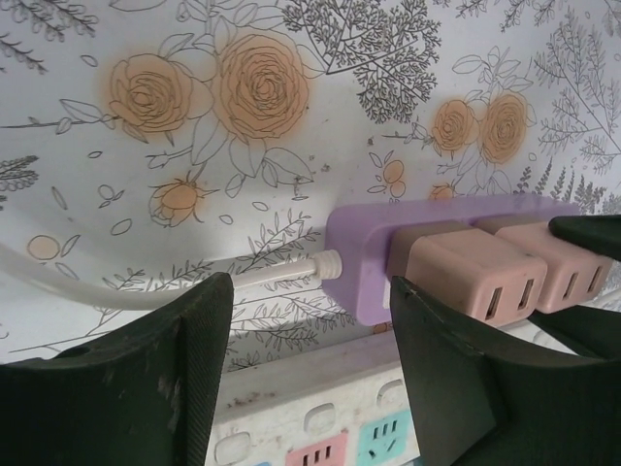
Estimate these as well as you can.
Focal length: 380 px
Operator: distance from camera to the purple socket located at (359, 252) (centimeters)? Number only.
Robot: 15.9
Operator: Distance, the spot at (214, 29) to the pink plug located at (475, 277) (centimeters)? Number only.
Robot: 12.5
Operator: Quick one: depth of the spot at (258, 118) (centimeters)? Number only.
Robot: 15.2
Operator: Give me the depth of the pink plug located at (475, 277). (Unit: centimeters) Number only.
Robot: 12.4
